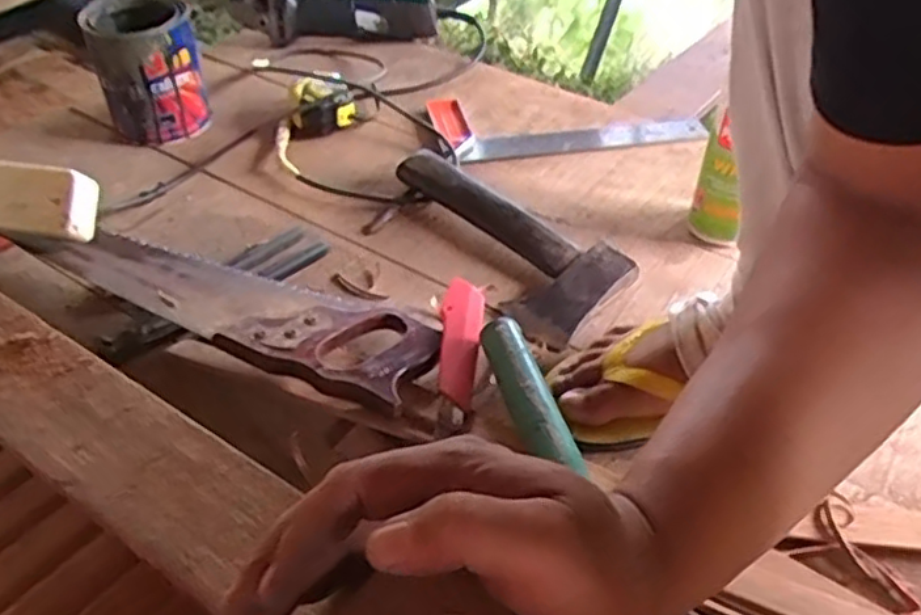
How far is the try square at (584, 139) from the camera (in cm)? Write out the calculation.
Edges: (427, 114), (707, 137)
Actual size ≈ 32.2 cm
Size in pixels = √((707 − 427)² + (137 − 114)²) = 281 px
Focal length ≈ 780 px
Distance from the camera = focal length × actual size ÷ size in pixels = 780 × 32.2 ÷ 281 = 89.4 cm
